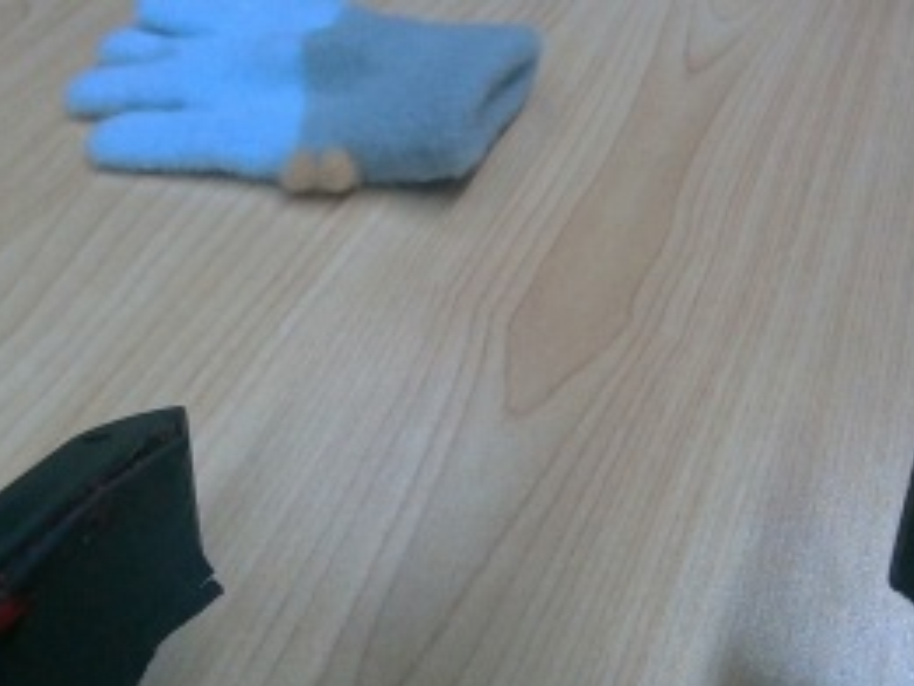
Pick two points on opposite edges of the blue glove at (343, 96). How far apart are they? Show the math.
Real size ≈ 12.8 cm
Edges: (68, 96), (527, 96)
Apparent size = 527 − 68 = 459 px
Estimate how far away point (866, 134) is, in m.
0.192
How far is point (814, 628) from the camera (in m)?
0.116
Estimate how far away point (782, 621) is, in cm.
11.7
